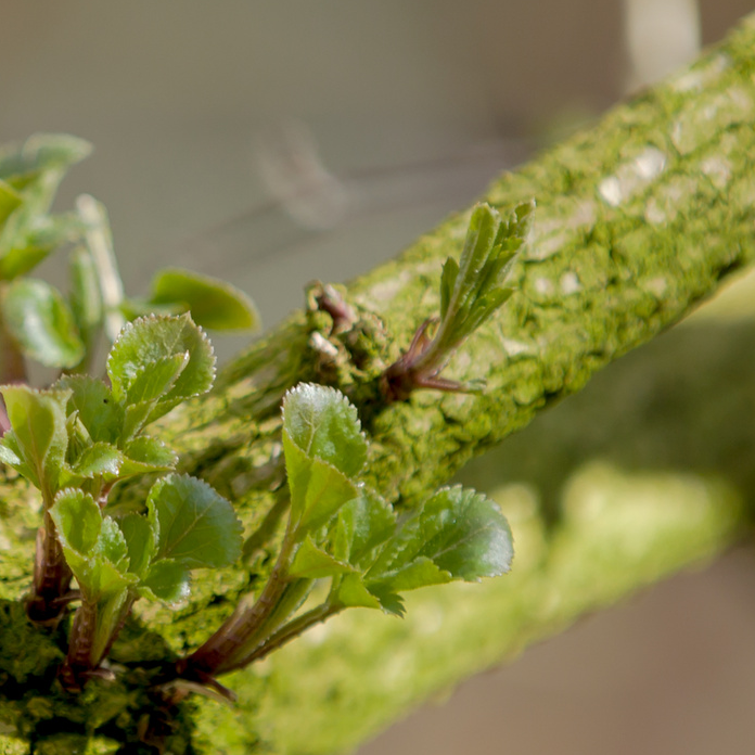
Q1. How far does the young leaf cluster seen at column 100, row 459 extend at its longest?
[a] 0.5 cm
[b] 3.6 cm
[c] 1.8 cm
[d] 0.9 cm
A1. [b]

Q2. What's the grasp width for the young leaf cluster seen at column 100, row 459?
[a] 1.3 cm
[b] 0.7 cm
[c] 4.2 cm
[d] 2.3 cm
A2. [d]

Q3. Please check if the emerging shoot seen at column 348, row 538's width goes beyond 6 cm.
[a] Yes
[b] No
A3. [b]

